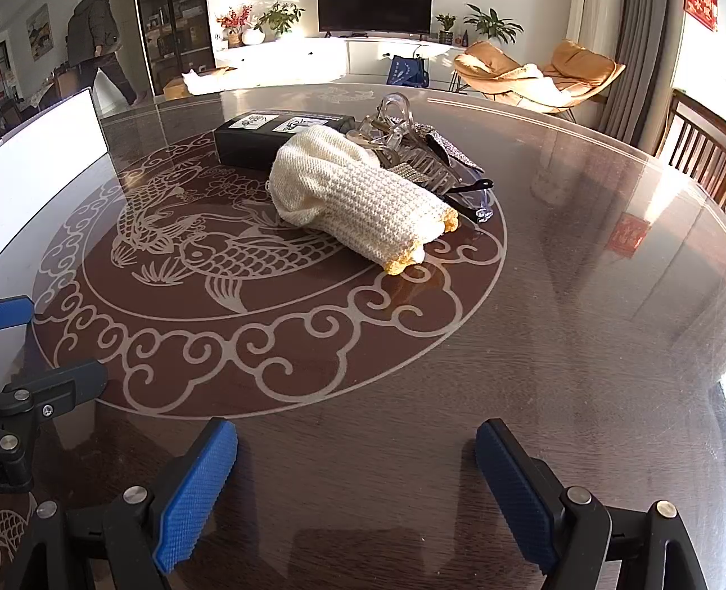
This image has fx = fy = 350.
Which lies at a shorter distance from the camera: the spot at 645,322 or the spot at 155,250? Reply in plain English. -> Between the spot at 645,322 and the spot at 155,250, the one that comes first in depth is the spot at 645,322.
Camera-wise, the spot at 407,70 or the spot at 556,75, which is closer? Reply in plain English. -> Weighing the spot at 407,70 against the spot at 556,75 for camera distance, the nearer is the spot at 556,75.
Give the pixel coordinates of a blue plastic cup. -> I don't see any blue plastic cup in this image.
